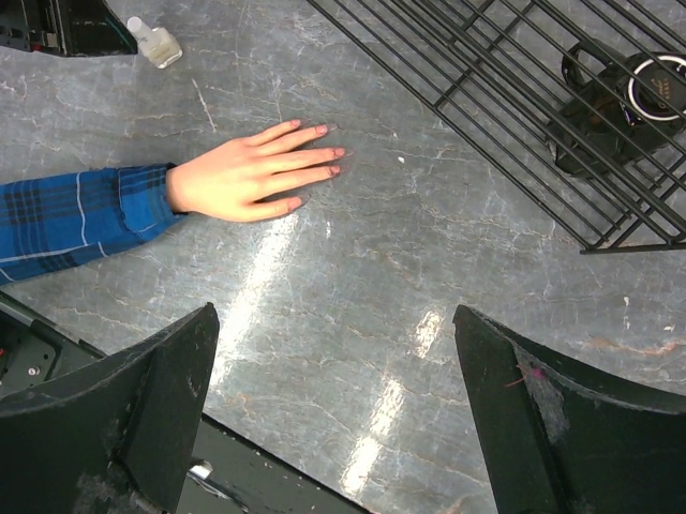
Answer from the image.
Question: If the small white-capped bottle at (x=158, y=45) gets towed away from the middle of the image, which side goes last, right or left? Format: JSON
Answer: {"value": "right"}

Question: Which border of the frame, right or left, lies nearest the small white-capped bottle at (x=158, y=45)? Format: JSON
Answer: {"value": "left"}

